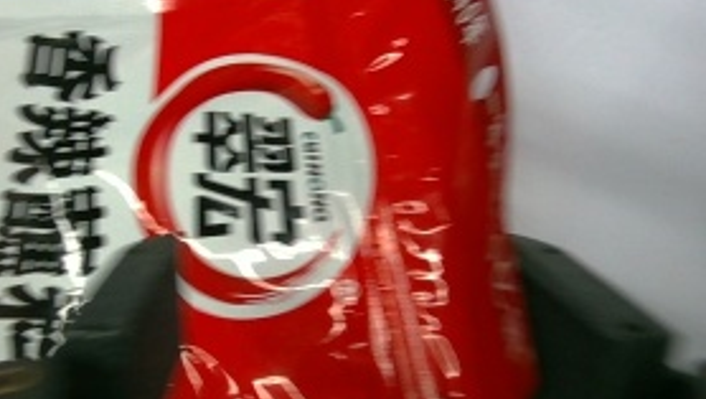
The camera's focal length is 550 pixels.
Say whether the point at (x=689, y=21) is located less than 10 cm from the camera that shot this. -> No.
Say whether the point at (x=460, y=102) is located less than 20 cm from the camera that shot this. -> Yes.
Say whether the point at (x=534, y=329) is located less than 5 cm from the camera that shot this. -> No.
